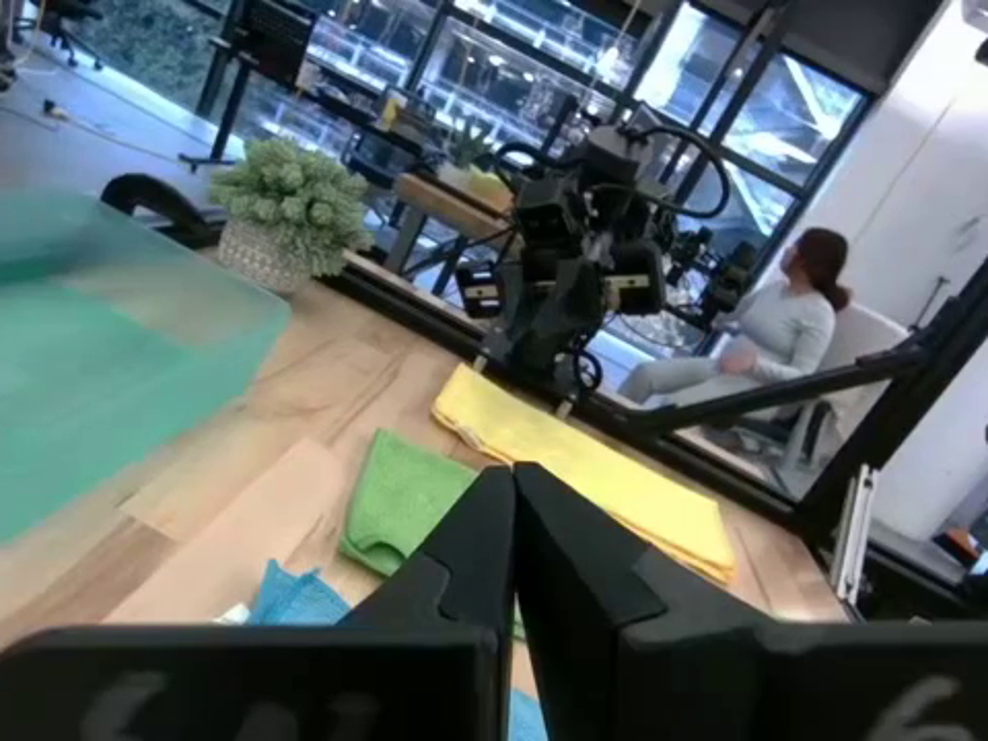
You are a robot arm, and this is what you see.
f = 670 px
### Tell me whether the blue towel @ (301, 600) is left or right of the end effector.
left

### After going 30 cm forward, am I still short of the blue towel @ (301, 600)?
no

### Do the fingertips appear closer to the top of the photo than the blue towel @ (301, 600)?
yes

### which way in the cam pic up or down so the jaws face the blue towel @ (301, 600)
down

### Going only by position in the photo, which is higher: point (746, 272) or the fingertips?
point (746, 272)

